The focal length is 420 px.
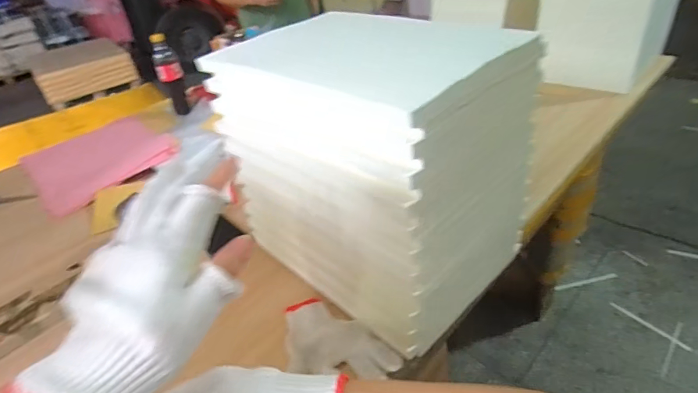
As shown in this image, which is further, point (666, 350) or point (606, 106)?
point (666, 350)

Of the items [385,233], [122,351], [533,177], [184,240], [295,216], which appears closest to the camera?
[122,351]

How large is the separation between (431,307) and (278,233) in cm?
28.4

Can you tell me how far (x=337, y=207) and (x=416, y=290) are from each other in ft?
0.445

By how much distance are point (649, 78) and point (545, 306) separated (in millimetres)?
773

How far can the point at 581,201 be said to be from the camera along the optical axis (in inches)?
48.23

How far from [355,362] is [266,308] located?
0.186 metres

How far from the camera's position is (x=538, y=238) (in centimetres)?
137.0

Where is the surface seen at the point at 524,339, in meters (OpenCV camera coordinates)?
(0.603, 0.492, 1.450)

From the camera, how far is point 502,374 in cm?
138.6

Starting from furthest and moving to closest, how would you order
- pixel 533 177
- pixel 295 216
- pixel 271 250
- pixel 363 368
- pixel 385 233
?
pixel 533 177, pixel 271 250, pixel 295 216, pixel 363 368, pixel 385 233

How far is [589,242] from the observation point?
5.791ft

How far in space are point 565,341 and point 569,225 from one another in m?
0.424

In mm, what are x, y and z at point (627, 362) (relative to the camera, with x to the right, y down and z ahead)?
(964, 574, 1459)

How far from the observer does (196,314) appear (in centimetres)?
23.7

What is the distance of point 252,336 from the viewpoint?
0.623m

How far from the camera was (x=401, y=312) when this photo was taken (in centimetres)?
51.1

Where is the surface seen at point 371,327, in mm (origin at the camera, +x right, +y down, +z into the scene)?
(31, 178, 573)

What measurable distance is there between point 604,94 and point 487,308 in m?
0.753

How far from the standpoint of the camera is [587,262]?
1.716m

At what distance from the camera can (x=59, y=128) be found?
1.848 m

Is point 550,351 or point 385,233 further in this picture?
point 550,351

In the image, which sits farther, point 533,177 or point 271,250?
point 533,177
